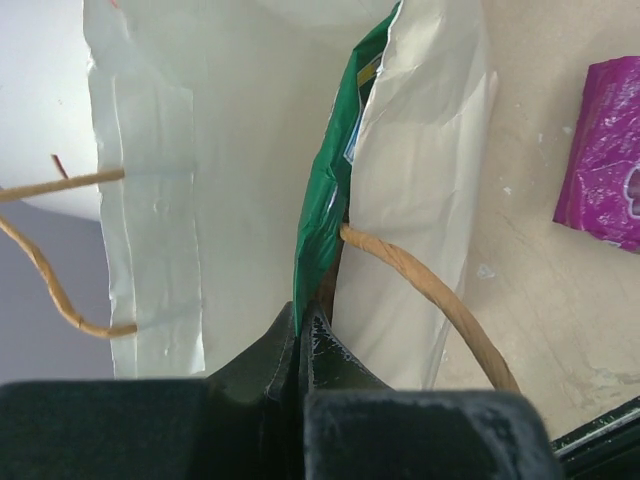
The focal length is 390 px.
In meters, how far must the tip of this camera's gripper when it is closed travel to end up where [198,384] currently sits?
0.11

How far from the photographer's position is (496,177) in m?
0.38

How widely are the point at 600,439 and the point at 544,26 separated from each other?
0.40 m

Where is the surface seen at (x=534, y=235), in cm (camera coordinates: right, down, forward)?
(20.3, -0.8, 37.4)

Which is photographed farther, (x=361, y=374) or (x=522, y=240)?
(x=522, y=240)

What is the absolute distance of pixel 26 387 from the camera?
0.03 metres

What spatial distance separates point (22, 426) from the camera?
0.03 meters

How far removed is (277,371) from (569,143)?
37.2 cm

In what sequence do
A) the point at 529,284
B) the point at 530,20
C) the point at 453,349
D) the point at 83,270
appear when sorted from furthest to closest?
the point at 83,270
the point at 453,349
the point at 529,284
the point at 530,20

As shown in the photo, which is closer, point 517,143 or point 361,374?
point 361,374

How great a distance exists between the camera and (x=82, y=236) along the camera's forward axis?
22.71 inches

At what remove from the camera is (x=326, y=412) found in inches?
1.26

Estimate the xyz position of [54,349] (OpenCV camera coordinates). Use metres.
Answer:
(-0.310, 0.122, 0.441)

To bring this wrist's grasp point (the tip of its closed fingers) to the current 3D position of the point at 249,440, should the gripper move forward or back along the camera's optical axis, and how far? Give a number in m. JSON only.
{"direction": "back", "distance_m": 0.098}

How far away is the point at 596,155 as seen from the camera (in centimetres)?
29.2

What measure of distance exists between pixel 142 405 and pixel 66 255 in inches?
24.10

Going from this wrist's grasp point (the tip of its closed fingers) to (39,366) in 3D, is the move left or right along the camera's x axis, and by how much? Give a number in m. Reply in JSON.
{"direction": "left", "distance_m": 0.303}

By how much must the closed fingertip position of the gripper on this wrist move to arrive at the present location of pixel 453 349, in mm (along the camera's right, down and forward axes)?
(150, 92, 279)

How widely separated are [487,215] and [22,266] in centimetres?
55.7

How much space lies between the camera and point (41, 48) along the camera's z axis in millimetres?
234

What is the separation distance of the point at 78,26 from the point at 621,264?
45.5 centimetres

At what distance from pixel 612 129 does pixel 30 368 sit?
58.7cm

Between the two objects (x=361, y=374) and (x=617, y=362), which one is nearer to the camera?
(x=361, y=374)

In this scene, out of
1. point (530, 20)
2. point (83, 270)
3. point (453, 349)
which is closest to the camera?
point (530, 20)

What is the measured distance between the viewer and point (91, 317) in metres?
0.50

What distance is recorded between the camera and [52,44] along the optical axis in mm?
230

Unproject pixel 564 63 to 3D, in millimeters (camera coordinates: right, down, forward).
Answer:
(211, -159, 339)
